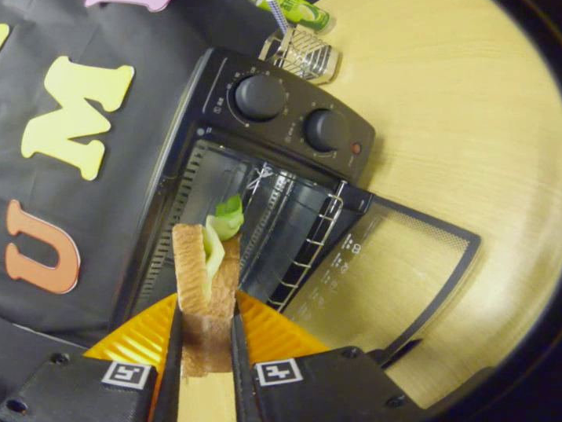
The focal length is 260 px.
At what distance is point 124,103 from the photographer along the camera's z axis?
0.471m

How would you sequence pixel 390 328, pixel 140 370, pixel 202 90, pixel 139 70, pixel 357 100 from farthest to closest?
1. pixel 139 70
2. pixel 357 100
3. pixel 390 328
4. pixel 202 90
5. pixel 140 370

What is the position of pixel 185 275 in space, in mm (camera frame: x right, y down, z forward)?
(-46, 38, 118)

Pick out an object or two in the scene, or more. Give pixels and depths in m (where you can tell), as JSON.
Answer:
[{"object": "toaster oven", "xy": [282, 141], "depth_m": 0.168}, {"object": "desk", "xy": [481, 141]}, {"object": "sandwich", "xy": [207, 276], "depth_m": 0.122}]

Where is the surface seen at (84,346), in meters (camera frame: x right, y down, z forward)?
(-0.640, 0.589, 0.592)

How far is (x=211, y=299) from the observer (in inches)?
4.60

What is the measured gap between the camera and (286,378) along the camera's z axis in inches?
2.47

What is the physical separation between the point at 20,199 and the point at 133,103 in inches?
18.13

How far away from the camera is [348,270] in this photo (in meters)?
0.233

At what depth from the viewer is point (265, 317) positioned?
4.49 inches

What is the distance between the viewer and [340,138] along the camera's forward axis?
0.182 metres

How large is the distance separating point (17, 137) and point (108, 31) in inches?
17.32

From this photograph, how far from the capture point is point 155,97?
1.600ft

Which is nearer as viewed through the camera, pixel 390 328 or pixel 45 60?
pixel 390 328

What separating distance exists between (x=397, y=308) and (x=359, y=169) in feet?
0.447

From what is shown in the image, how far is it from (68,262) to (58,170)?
0.977 ft

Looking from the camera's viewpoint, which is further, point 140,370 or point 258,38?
point 258,38

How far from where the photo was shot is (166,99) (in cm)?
49.6
